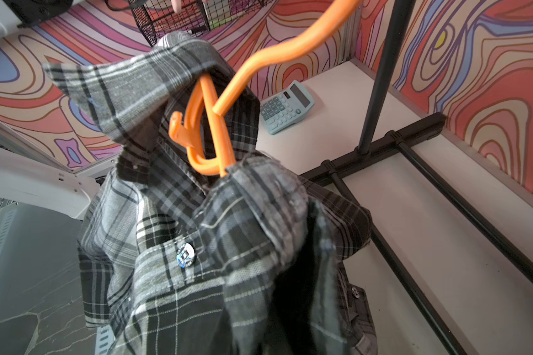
how wide would u say the calculator is
Answer: 5.8 inches
